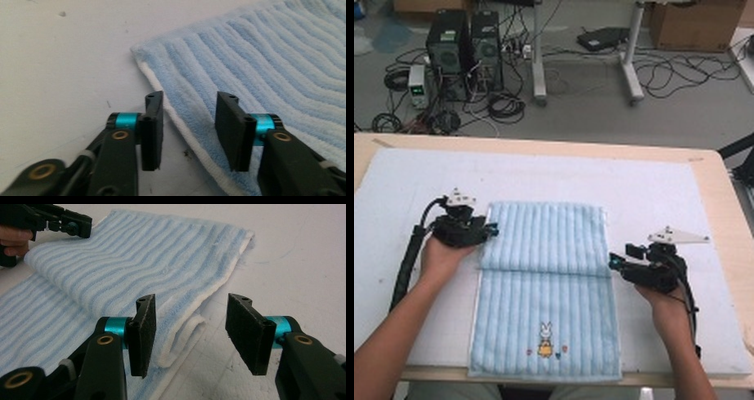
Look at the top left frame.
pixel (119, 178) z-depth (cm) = 5
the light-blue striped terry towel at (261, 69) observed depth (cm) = 14
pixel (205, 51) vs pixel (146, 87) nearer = pixel (146, 87)
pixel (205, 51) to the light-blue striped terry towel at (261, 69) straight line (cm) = 5
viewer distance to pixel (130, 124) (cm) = 7
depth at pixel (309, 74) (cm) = 15
